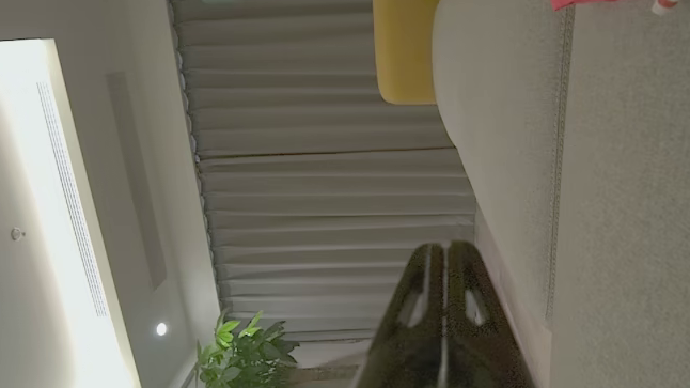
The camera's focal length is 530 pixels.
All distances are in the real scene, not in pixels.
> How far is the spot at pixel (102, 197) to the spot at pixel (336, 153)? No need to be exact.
Approx. 1.4 meters
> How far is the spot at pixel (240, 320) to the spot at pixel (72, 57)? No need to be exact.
Approx. 1.9 meters
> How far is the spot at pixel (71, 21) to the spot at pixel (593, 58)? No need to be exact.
Approx. 3.2 meters
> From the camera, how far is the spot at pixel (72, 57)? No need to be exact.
Approx. 3.0 meters
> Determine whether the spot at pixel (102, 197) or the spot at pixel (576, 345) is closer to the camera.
The spot at pixel (576, 345)
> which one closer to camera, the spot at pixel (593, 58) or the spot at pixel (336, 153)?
The spot at pixel (593, 58)
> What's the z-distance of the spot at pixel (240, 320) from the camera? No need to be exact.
Approx. 3.8 meters
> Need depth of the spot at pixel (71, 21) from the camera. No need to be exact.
Approx. 3.0 meters
